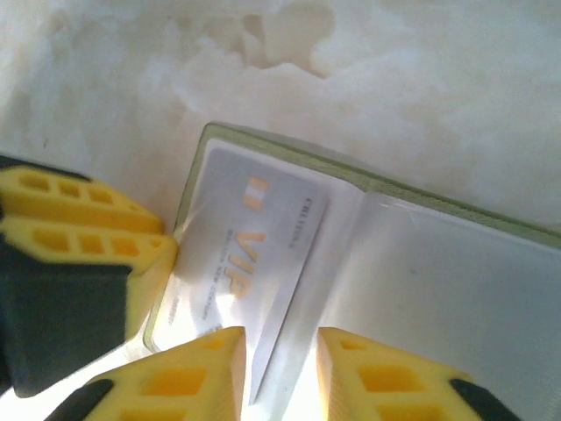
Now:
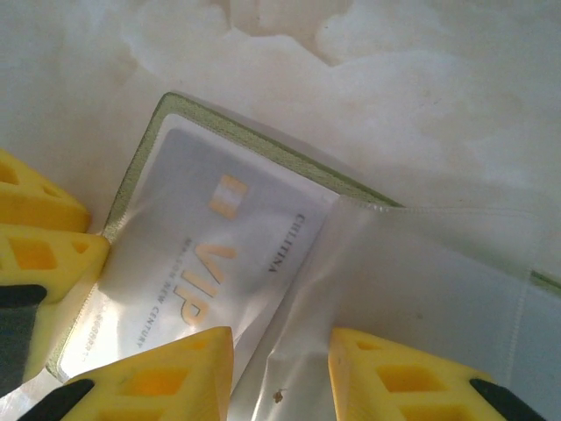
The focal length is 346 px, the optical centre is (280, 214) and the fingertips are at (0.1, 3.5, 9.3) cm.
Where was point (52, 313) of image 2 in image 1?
[137, 283]
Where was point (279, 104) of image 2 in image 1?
[287, 116]
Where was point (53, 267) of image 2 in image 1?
[136, 254]
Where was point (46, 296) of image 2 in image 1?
[132, 271]
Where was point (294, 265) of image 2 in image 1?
[307, 239]
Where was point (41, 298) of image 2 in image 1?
[128, 272]
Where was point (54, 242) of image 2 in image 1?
[138, 240]
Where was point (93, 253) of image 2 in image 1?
[164, 247]
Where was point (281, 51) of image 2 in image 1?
[285, 75]
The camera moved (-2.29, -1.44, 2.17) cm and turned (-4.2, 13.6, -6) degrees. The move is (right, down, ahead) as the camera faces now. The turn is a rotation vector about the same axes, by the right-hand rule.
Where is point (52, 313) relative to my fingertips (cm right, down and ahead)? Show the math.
Match in image 1: (137, 283)
Lens distortion: small
Without the rotation = (137, 283) rotated by (4.2, -13.6, 6) degrees = (24, 243)
Disparity in y = 243 - 313 = -70 px
Pixels from centre = 243 - 214 = 29 px
Depth = (focal length * move down - pixels from centre * move ahead) / disparity = (346 * (-1.44) - 29 * 2.17) / (-70) = (-498.24 - 62.93) / (-70) = -561.17 / (-70) = 8.0 cm
Right of the camera = (x - centre x) * depth / focal length = (52 - 280) * 8.0 / 346 = -5.3 cm
Down from the camera = (y - centre y) * depth / focal length = (313 - 214) * 8.0 / 346 = 2.3 cm
From the fingertips = (right, down, depth) - fingertips = (-5.3, 2.3, 8.0) - (0.1, 3.5, 9.3) = (-5.4, -1.2, -1.3) cm
Would closing now pinch that exact spot? no
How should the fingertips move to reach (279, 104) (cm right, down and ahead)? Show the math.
Match in image 1: (287, 116)
Lens distortion: small
Without the rotation = (287, 116) rotated by (4.2, -13.6, 6) degrees = (215, 82)
Disparity in x = 215 - 279 = -64 px
Pixels from centre = 215 - 280 = -65 px
Depth = (focal length * move right - pixels from centre * move ahead) / disparity = (346 * (-2.29) - (-65) * 2.17) / (-64) = (-792.34 - (-141.05)) / (-64) = -651.29 / (-64) = 10.2 cm
Right of the camera = (x - centre x) * depth / focal length = (279 - 280) * 10.2 / 346 = 0.0 cm
Down from the camera = (y - centre y) * depth / focal length = (104 - 214) * 10.2 / 346 = -3.2 cm
From the fingertips = (right, down, depth) - fingertips = (0.0, -3.2, 10.2) - (0.1, 3.5, 9.3) = (-0.1, -6.7, 0.9) cm
Would closing now pinch that exact spot? no
